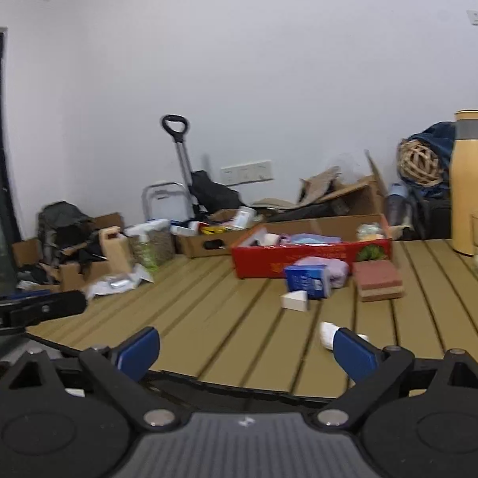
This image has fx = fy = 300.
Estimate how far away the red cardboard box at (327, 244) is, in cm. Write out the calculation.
Actual span ≈ 33.4 cm
Opposite edges: (232, 255), (390, 237)
Span in pixels = √((390 − 232)² + (255 − 237)²) = 159 px
Depth = focal length × actual span ÷ span in pixels = 300 × 33.4 ÷ 159 = 63.0 cm
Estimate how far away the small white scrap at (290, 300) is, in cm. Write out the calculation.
Actual span ≈ 4.3 cm
Opposite edges: (281, 300), (307, 300)
Span in pixels = 307 − 281 = 26 px
Depth = focal length × actual span ÷ span in pixels = 300 × 4.3 ÷ 26 = 49.6 cm
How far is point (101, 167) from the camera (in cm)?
162.8
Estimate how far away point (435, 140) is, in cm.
87.4
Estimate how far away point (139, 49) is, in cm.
128.2
